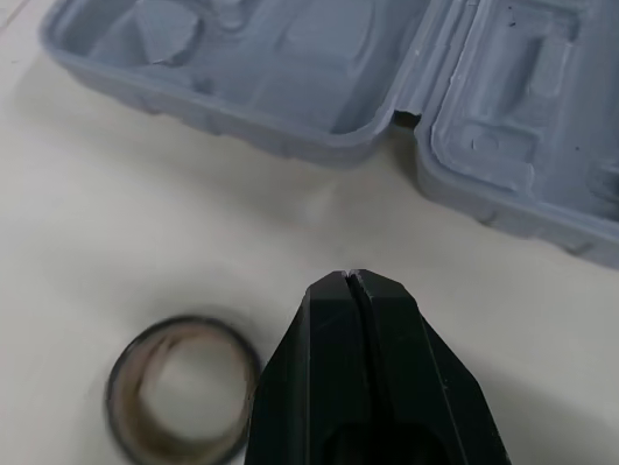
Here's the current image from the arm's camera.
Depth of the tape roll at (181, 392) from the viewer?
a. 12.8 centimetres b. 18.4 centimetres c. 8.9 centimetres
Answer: a. 12.8 centimetres
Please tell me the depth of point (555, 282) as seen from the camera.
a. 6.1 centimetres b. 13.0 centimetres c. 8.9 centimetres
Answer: b. 13.0 centimetres
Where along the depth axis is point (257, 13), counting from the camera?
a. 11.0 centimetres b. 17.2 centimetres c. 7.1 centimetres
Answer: b. 17.2 centimetres
